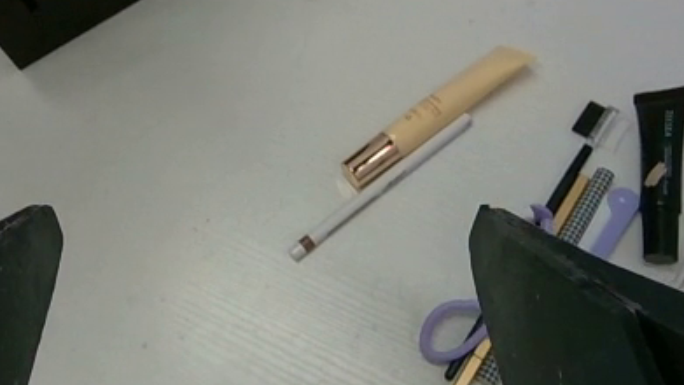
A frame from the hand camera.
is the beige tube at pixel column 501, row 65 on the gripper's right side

Yes

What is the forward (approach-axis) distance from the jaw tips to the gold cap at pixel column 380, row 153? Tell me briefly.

15.3 cm forward.

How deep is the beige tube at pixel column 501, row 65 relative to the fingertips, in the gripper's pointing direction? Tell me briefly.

20.0 cm in the pointing direction.

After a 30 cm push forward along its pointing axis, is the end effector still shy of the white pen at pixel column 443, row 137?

No

